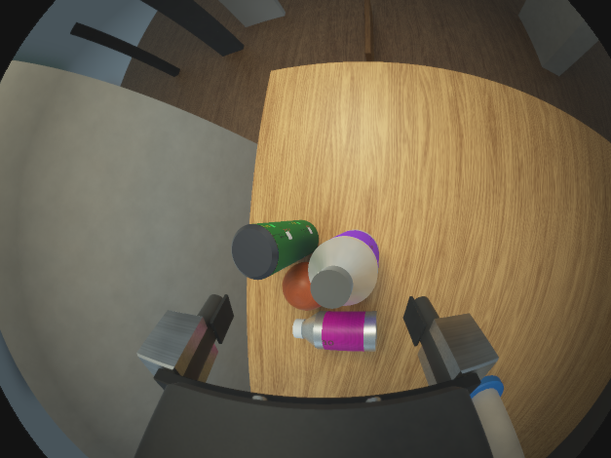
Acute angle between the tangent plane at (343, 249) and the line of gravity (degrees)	33
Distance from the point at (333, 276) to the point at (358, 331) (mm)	142
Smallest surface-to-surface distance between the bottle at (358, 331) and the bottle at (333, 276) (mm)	45
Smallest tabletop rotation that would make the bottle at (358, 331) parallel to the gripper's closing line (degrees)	6
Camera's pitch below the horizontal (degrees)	70
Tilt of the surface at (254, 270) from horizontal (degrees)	0
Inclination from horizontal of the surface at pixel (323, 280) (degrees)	0
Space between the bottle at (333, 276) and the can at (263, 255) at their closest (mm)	21
